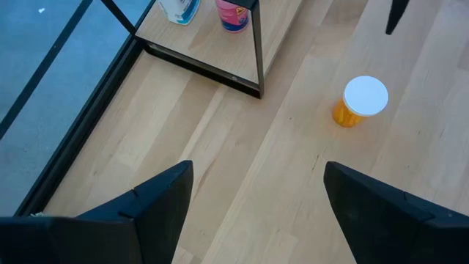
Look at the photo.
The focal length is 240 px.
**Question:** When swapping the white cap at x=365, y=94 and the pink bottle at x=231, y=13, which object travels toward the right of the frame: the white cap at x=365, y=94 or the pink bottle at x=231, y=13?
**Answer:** the pink bottle

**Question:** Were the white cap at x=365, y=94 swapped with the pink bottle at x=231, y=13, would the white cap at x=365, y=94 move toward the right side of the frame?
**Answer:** no

